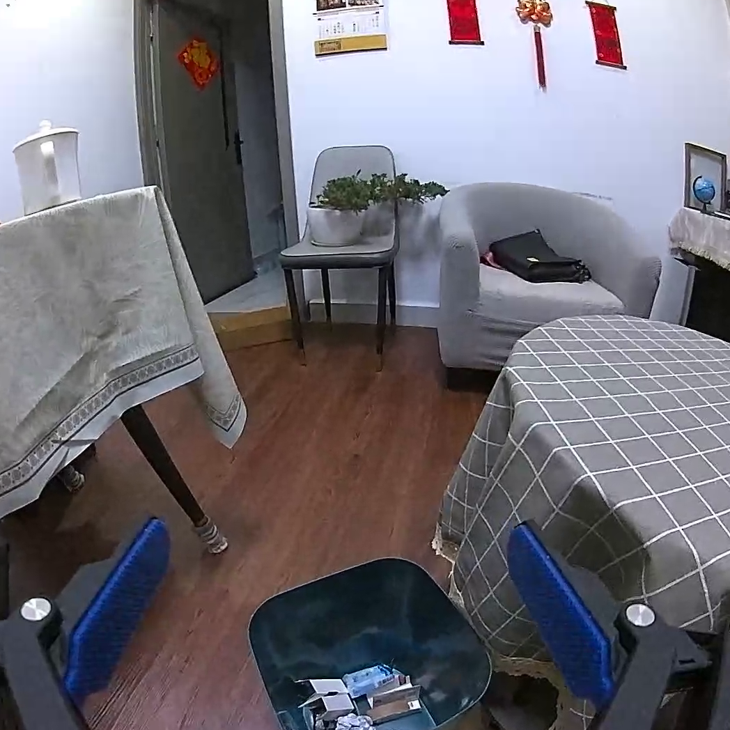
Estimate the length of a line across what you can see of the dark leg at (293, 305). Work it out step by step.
Actual size ≈ 35.7 cm
Edges: (288, 269), (302, 362)
Size in the image = sqrt((302 - 288)^2 + (362 - 269)^2) = 94 px
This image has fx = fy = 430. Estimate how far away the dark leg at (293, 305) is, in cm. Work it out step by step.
Depth = focal length * actual size / size in the image = 430 * 35.7 / 94 = 163.3 cm
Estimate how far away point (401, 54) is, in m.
1.333
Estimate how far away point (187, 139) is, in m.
2.081
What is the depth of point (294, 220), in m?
1.850
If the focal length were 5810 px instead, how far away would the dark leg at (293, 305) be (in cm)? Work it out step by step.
Depth = focal length * actual size / size in the image = 5810 * 35.7 / 94 = 2206.6 cm
